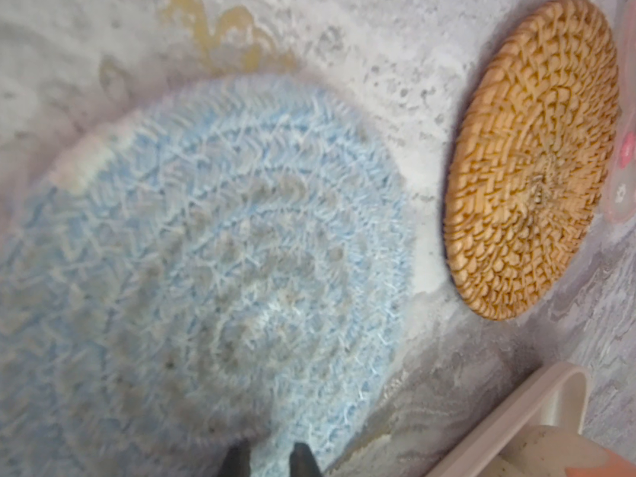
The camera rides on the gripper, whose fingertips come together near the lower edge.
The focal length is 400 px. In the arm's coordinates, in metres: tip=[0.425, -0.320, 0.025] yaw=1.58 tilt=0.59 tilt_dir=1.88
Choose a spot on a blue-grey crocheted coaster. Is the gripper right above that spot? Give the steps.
Blue-grey crocheted coaster: at (186, 288)
Where the gripper would land: (240, 431)
Error right in the picture ≈ -0.012 m
Error up in the picture ≈ 0.041 m
Picture right, in the arm's axes = (cos(yaw), sin(yaw)) = (cos(1.58), sin(1.58)) = (-0.009, 1.000)
Picture up, in the arm's axes = (-sin(yaw), cos(yaw)) = (-1.000, -0.009)
Move = error right × picture right + error up × picture up = -0.012 × (-0.009, 1.000) + 0.041 × (-1.000, -0.009) = (-0.041, -0.012) m
Goal = tip + move = (0.425, -0.320) + (-0.041, -0.012) = (0.384, -0.332) m
Distance to move = √((-0.041)² + (-0.012)²) = 0.043 m
Lined up (within 0.02 m)? 0.043 ≥ 0.02, so no
